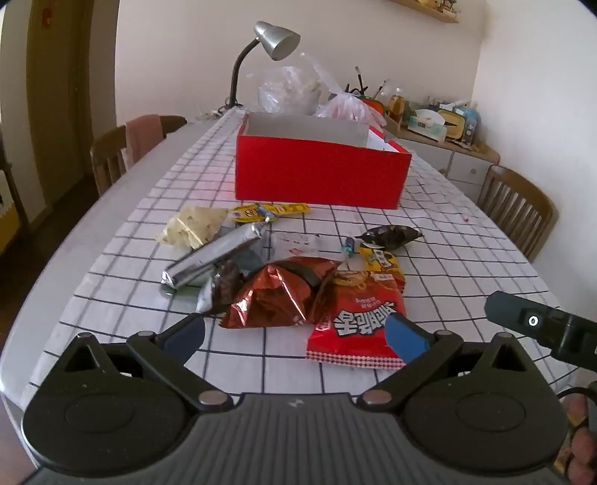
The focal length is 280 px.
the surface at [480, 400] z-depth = 4.9 centimeters.
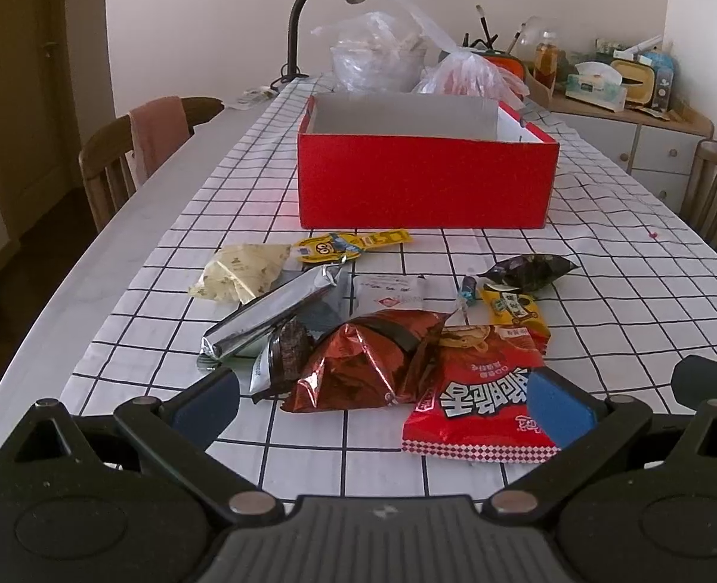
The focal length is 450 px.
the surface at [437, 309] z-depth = 36.6 centimeters.
